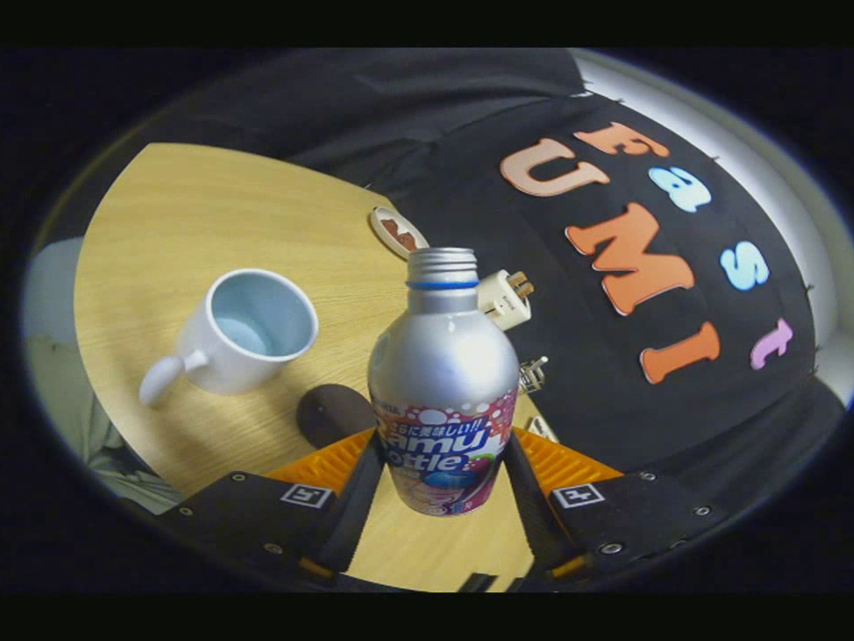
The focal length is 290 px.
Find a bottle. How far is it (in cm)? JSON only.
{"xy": [443, 392], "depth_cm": 10.2}
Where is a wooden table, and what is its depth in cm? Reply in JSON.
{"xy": [216, 205], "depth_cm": 25.2}
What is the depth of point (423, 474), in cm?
11.8
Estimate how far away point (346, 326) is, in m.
0.375
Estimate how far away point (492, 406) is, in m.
0.109
